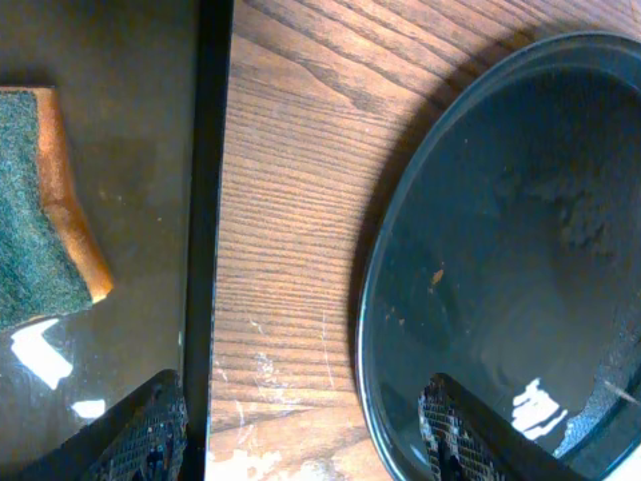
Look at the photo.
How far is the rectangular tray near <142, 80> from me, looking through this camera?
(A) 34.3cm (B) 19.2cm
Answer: (B)
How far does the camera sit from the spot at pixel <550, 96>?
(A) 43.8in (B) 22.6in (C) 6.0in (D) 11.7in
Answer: (D)
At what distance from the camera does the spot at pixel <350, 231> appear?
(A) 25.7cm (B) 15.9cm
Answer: (A)
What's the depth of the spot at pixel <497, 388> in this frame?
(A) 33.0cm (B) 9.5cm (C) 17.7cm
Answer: (A)
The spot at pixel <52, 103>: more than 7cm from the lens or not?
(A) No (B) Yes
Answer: (B)
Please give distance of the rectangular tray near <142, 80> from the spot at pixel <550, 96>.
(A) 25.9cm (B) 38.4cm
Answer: (A)
